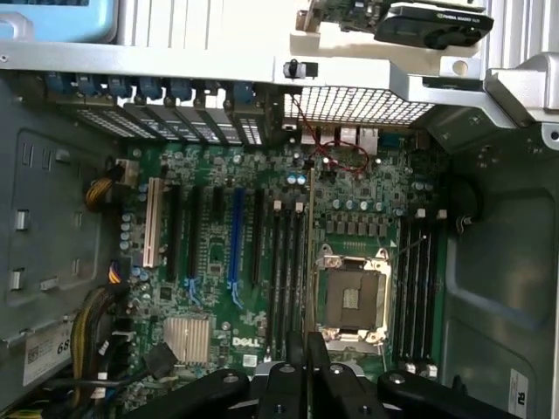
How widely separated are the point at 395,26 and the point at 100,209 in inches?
12.26

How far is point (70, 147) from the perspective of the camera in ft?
0.866

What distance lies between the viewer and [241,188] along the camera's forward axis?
0.340 m

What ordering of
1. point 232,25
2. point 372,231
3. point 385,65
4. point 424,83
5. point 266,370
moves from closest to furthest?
1. point 266,370
2. point 385,65
3. point 424,83
4. point 372,231
5. point 232,25

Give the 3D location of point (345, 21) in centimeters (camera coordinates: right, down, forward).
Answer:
(6.2, -17.8, 31.5)

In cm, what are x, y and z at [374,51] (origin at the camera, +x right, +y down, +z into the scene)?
(9.9, -16.9, 35.4)

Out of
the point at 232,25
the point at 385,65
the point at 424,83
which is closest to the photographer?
the point at 385,65

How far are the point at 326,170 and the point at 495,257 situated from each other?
163 mm

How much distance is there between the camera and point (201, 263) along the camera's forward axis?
34.2 cm

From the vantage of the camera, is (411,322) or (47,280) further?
(411,322)

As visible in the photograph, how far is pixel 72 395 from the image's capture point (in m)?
0.270

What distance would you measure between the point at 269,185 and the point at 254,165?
2.5 centimetres

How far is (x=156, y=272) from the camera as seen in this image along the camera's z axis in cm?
34.2

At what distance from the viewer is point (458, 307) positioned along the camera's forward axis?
315 mm

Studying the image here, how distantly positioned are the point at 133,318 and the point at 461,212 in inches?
13.14

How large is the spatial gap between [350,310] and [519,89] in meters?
0.230

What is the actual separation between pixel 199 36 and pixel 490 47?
311 millimetres

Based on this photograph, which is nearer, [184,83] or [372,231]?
[184,83]

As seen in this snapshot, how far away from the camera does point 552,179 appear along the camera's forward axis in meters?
0.211

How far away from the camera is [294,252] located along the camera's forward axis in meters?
0.339

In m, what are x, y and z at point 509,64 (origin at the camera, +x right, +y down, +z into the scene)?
(0.247, -0.160, 0.363)

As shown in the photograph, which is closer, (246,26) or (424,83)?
(424,83)

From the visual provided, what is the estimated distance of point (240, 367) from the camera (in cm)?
33.9
